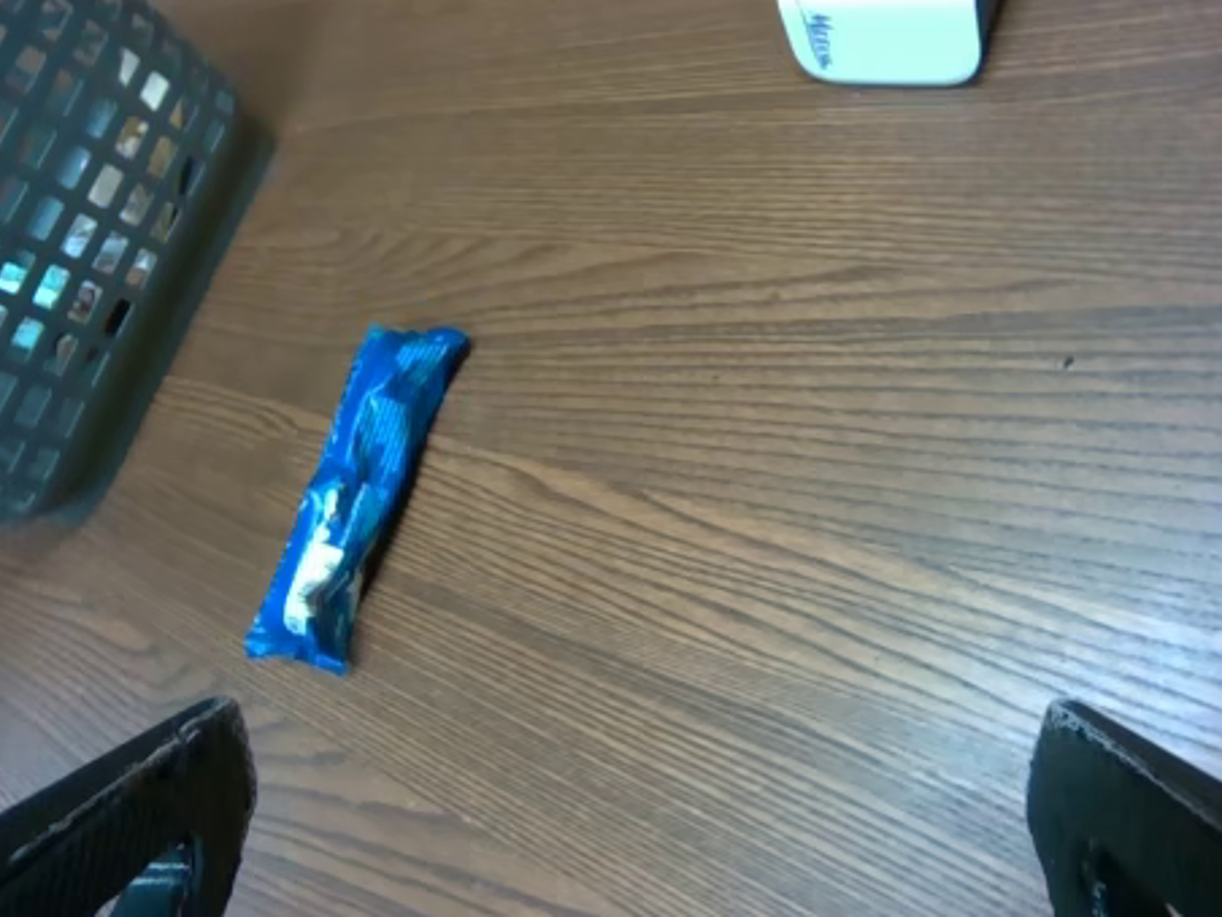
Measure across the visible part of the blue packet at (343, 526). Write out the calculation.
Physical span: about 18.0 cm
Edge pixels: (294, 658), (416, 334)
Span in the image = sqrt((416 - 294)^2 + (658 - 334)^2) = 346 px
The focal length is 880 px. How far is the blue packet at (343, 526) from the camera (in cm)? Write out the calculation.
Distance from the camera = focal length * physical span / span in the image = 880 * 18.0 / 346 = 45.8 cm
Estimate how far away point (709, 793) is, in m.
0.339
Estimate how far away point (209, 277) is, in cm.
64.0
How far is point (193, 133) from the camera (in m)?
0.600
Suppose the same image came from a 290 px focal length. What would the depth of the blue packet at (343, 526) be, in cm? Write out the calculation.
Distance from the camera = focal length * physical span / span in the image = 290 * 18.0 / 346 = 15.1 cm
